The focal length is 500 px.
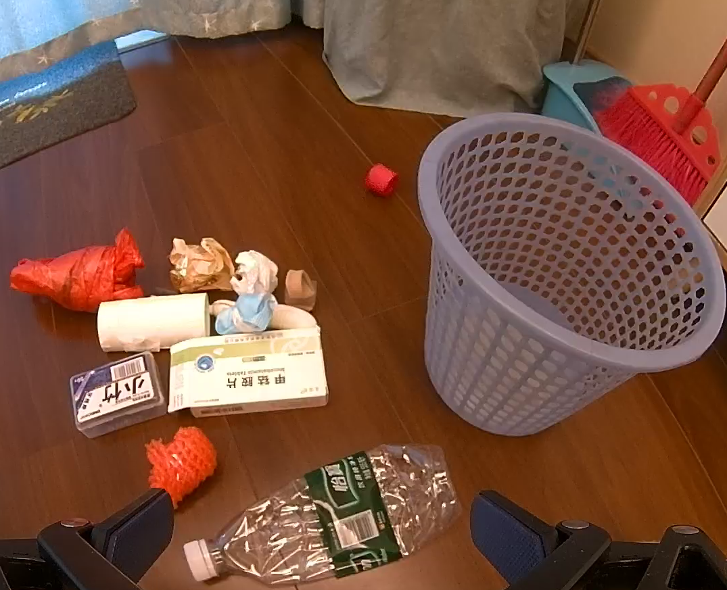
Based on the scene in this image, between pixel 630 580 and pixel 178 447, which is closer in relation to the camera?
pixel 630 580

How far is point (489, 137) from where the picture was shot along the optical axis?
40.2 cm

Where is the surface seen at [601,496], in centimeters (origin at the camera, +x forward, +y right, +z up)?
(41.1, 22.7, -17.9)

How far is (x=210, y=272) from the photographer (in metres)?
0.490

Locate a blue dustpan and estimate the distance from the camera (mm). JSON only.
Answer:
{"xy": [580, 90], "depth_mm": 721}

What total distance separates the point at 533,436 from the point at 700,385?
0.771ft

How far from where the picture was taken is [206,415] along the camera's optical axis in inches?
17.41

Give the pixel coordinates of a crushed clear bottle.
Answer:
(337, 529)

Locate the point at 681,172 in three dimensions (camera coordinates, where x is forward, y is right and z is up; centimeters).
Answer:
(65.0, 48.2, 20.1)

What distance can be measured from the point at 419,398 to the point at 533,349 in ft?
0.647

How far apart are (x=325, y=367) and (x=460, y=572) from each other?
23.2cm

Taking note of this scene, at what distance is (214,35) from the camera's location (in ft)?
2.771

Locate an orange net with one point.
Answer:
[182,461]

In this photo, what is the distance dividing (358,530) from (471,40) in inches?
26.37

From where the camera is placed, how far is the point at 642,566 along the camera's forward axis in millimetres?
72

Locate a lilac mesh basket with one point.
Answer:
[567, 286]

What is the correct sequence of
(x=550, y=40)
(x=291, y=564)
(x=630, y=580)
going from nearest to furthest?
1. (x=630, y=580)
2. (x=291, y=564)
3. (x=550, y=40)

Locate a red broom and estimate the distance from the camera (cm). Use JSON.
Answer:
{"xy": [668, 144], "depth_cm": 66.8}

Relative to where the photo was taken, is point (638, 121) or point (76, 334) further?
point (638, 121)

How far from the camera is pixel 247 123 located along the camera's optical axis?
2.366ft

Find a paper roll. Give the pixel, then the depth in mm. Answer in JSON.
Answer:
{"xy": [154, 321], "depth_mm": 467}

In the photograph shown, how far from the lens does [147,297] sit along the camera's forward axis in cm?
51.9

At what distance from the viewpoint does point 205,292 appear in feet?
1.733
